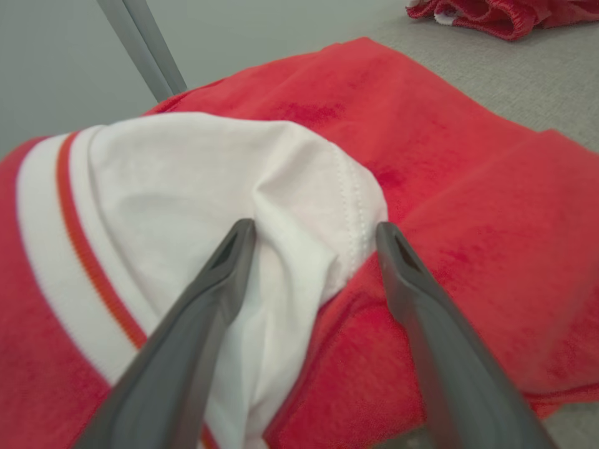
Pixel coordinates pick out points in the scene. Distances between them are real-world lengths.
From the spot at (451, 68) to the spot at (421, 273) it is 20cm.
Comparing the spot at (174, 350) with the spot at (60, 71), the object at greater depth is the spot at (60, 71).
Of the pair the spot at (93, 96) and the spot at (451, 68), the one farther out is the spot at (93, 96).
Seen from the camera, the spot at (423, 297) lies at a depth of 7cm.
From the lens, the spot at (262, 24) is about 59cm away.
